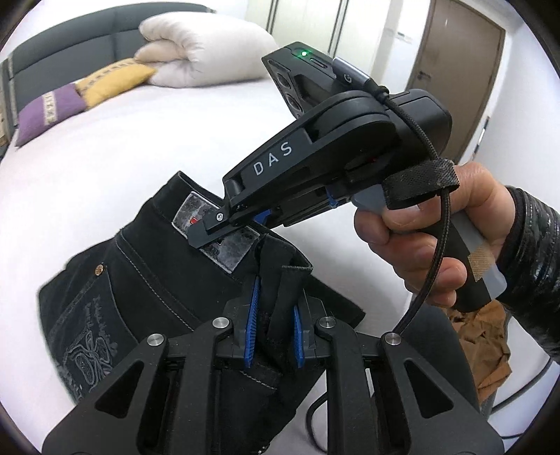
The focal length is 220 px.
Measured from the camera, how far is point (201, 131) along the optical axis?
1.780 ft

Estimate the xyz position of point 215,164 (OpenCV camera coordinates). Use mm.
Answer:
(-119, -133, 435)

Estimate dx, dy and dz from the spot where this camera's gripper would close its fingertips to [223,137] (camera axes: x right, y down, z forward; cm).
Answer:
(-13.0, -27.6, 40.2)

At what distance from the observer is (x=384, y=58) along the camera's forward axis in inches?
54.98

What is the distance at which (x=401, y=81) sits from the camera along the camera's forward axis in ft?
5.114

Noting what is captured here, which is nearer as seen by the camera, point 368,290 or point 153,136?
point 368,290

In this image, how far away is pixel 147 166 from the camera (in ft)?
1.336

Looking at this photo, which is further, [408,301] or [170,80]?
[170,80]

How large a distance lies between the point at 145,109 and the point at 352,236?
2.849 ft

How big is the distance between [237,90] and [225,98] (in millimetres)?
184

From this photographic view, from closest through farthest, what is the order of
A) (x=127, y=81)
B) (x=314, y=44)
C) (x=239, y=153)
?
(x=239, y=153) → (x=127, y=81) → (x=314, y=44)

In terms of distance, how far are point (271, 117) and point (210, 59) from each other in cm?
46.4

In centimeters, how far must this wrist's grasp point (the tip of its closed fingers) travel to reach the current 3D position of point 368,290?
20.6

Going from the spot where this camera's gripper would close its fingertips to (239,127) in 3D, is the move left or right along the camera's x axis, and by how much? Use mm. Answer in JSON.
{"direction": "left", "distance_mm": 97}

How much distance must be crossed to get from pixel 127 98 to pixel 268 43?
834 mm

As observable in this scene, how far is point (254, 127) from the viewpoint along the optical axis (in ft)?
1.963

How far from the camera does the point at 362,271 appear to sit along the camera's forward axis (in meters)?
0.299

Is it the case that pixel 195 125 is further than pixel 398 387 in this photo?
Yes

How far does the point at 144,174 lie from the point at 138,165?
47 millimetres

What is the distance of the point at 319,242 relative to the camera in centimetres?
32.5

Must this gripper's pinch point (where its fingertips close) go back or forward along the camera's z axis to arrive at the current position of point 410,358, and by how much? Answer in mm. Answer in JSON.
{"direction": "back", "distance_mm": 79}

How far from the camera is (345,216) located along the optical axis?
374mm

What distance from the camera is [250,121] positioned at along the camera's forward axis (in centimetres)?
63.3

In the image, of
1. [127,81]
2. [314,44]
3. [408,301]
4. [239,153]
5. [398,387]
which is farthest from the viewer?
[314,44]

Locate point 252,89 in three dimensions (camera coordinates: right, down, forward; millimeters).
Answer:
(-105, -733, 983)

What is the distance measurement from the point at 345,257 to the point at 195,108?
0.723 m

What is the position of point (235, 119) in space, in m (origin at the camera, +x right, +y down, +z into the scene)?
(-0.119, -0.349, 0.633)
